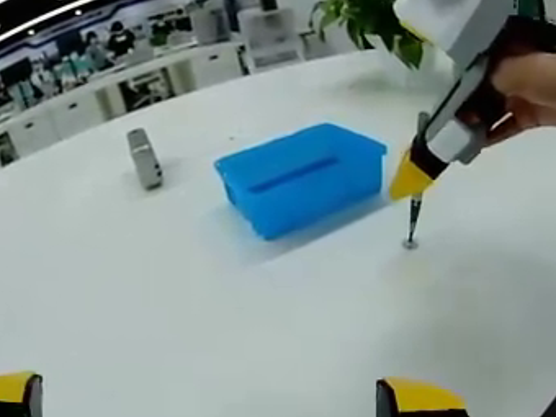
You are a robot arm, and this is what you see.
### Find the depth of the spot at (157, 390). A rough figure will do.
Around 0.21 m.

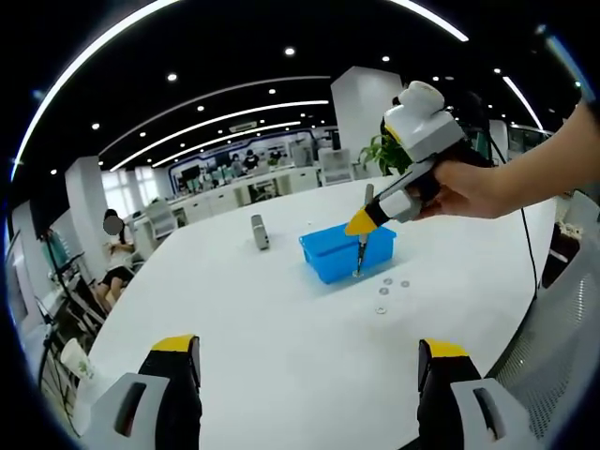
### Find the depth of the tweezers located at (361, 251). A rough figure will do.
Around 0.26 m.

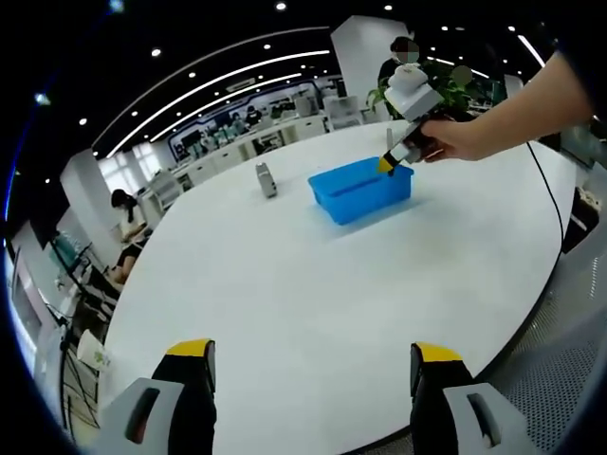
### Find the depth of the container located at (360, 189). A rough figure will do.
Around 0.29 m.

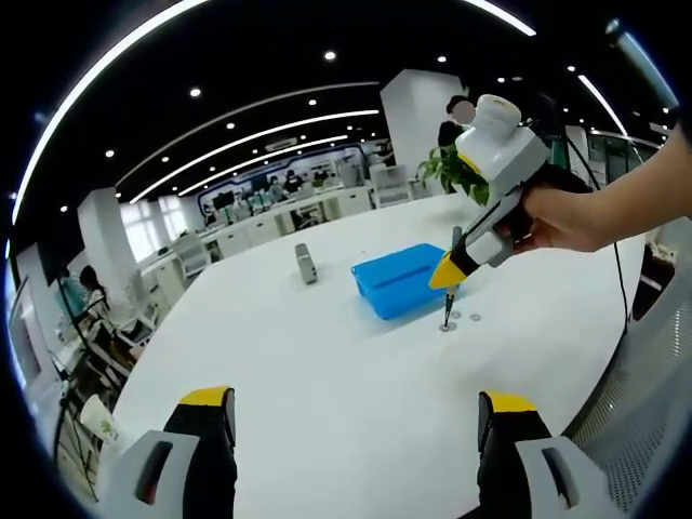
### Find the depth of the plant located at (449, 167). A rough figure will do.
Around 0.65 m.

